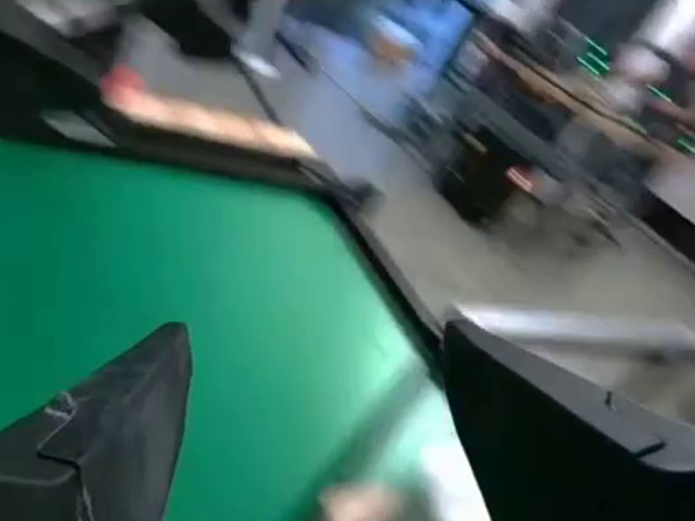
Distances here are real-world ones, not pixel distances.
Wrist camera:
Input: How much distance lies between the spot at pixel column 221, row 422 and the spot at pixel column 248, row 324, point to point?
Output: Around 10.0 cm
Input: Say the depth of the spot at pixel column 281, row 59.
Output: Around 348.0 cm
Input: Which one is deeper in the image, the spot at pixel column 35, row 248 or the spot at pixel column 503, row 504?
Output: The spot at pixel column 35, row 248
Input: distance from the spot at pixel column 181, row 195 to the spot at pixel column 136, row 363?
Output: Around 47.7 cm
Input: Judge whether the spot at pixel column 221, row 422 lies more than 80 cm away from the camera.
Output: No
Input: Would you say the spot at pixel column 136, row 363 is behind the spot at pixel column 181, row 195, depth-wise, from the camera's view?
Output: No
Input: Report the point-to-point distance between the spot at pixel column 35, row 248 and the spot at pixel column 503, row 504.
Output: Around 38.9 cm
Input: distance from camera to the spot at pixel column 248, row 324?
Output: Around 43.9 cm
